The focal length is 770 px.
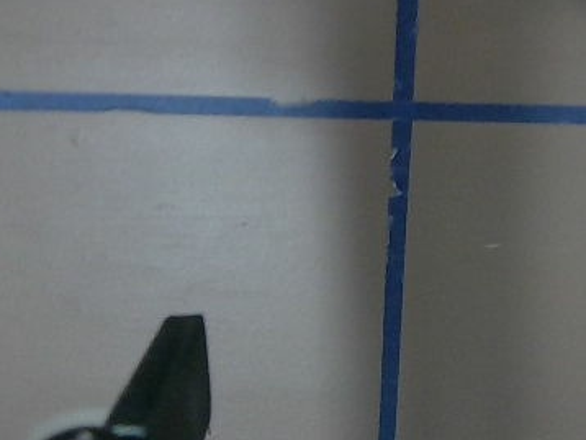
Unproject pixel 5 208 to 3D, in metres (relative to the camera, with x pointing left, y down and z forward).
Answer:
(0.143, -0.007, 0.404)

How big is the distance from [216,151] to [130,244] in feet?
0.23

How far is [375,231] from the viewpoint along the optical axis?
0.40m

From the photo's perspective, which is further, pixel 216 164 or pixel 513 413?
pixel 513 413

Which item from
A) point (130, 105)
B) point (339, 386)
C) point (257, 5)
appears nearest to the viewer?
point (257, 5)

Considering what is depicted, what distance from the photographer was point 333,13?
0.35m

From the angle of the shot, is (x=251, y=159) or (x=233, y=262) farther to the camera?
(x=233, y=262)

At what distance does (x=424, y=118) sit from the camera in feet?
1.21

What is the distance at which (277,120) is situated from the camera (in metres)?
0.37

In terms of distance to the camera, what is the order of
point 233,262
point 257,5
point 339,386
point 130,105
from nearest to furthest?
1. point 257,5
2. point 130,105
3. point 233,262
4. point 339,386

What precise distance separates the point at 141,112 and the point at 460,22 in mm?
159

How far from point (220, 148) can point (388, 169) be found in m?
0.08

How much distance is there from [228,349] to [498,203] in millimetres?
166

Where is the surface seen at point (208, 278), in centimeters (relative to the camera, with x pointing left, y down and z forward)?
(4.3, 3.0, 41.2)

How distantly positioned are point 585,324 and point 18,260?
302 millimetres

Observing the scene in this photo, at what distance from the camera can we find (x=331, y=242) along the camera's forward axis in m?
0.40

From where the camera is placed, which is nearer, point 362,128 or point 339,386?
point 362,128

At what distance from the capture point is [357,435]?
0.45 meters

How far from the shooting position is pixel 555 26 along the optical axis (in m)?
0.34

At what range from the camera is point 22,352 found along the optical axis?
440 mm

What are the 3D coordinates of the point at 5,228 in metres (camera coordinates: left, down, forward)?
(0.144, 0.003, 0.408)

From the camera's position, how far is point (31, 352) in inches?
17.30

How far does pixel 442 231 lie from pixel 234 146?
11.4 centimetres
